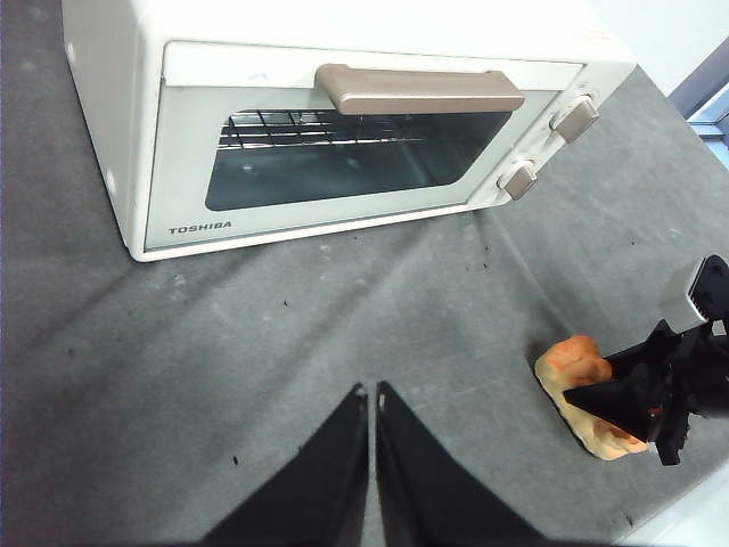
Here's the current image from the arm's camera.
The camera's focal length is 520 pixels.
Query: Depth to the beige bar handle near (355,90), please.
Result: 254 millimeters
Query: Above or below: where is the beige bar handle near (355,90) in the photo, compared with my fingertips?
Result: Above
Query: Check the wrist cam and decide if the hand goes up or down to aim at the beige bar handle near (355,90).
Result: Up
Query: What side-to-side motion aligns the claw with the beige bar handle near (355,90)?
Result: Left: 8 millimeters
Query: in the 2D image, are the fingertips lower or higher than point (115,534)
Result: Higher
